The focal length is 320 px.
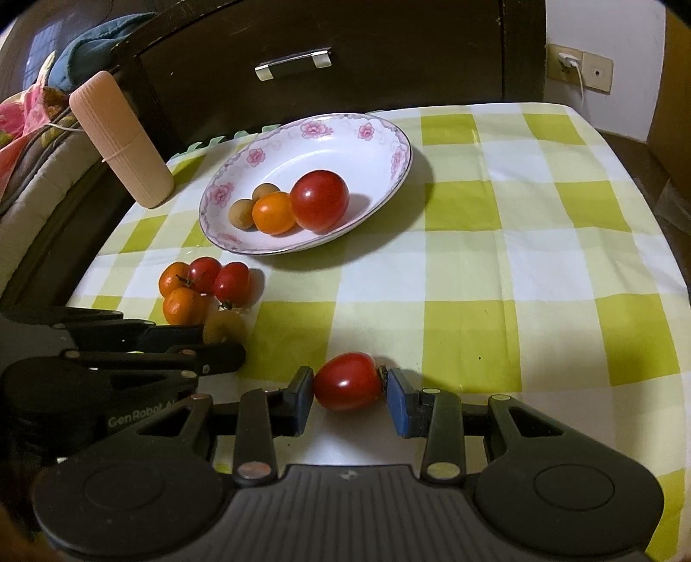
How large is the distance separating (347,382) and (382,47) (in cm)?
32.6

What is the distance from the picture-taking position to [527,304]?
0.561ft

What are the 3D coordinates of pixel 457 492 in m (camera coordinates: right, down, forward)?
(0.021, 0.036, 0.051)

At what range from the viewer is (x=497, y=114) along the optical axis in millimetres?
268

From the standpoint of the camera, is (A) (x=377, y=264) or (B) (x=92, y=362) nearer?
(B) (x=92, y=362)

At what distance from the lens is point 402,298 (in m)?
0.20

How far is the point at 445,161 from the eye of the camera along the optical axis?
253 mm

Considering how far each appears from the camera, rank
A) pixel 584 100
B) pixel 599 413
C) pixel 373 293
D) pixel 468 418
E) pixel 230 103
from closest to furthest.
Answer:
1. pixel 468 418
2. pixel 599 413
3. pixel 373 293
4. pixel 230 103
5. pixel 584 100

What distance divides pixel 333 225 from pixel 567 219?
0.571 ft

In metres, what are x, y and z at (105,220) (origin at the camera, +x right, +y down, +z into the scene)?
(-0.346, -0.115, 0.355)

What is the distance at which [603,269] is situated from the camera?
6.39 inches

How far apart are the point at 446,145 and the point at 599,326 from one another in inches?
8.05

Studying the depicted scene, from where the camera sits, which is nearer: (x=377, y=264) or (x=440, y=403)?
(x=440, y=403)

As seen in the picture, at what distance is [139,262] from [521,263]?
346mm

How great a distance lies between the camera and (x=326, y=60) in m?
0.27

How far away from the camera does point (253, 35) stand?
26.1cm

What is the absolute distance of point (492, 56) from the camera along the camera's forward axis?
0.765 feet

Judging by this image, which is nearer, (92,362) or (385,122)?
(92,362)

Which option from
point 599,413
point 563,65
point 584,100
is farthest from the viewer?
point 584,100

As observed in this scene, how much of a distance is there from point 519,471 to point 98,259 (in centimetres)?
44.4

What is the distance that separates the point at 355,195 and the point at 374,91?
0.17 meters

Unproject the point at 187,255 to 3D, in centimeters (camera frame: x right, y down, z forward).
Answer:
(-14.8, -4.2, 27.1)

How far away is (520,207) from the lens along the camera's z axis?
207 millimetres
